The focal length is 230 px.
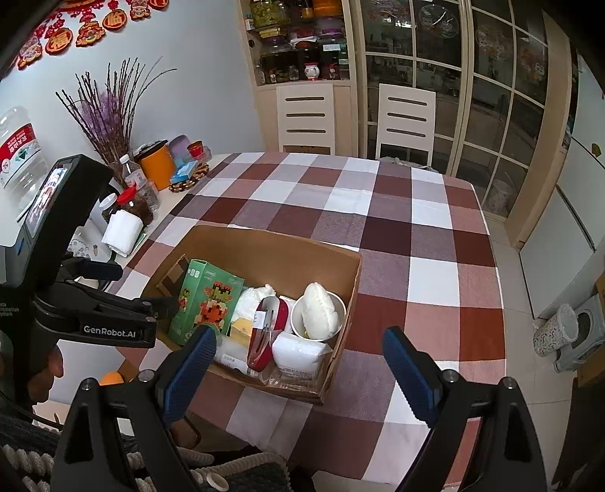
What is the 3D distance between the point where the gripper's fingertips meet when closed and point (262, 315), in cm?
11.0

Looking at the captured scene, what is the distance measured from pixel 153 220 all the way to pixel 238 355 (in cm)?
48.2

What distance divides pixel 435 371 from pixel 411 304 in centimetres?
23.8

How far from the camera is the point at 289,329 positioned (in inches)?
8.93

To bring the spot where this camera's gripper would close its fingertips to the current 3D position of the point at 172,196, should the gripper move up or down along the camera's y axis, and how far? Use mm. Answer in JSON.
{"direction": "up", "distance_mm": 217}

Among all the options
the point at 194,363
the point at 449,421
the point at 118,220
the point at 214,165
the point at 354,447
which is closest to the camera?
the point at 449,421

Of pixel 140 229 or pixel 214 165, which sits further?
pixel 214 165

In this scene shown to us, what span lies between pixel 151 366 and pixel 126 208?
402 millimetres

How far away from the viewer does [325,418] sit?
205 mm

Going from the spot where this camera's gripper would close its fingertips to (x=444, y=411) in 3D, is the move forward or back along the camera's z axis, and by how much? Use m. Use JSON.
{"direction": "back", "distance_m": 0.076}

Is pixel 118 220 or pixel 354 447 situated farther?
pixel 118 220

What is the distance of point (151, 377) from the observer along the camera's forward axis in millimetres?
69

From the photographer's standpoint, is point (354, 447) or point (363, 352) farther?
point (363, 352)

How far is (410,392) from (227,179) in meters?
0.636

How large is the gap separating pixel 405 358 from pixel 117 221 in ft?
1.990

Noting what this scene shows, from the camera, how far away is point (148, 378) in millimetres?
68

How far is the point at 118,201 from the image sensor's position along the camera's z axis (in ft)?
1.430

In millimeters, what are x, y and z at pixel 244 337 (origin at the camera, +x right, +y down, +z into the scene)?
(-56, 85, 234)

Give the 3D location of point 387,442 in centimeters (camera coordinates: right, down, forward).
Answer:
(9.7, 19.7, 17.3)

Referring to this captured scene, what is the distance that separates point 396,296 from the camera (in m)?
0.303

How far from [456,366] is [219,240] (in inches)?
13.11

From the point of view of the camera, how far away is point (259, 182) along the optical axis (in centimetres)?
55.5

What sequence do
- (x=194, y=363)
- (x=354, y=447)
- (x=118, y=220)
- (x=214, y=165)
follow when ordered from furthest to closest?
1. (x=214, y=165)
2. (x=118, y=220)
3. (x=354, y=447)
4. (x=194, y=363)

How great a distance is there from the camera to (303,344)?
194 mm

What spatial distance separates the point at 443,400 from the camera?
62 millimetres

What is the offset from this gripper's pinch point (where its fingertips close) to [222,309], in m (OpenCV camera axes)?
(-0.086, 0.022, 0.119)

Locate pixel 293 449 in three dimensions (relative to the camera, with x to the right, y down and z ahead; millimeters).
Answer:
(-4, 204, 183)
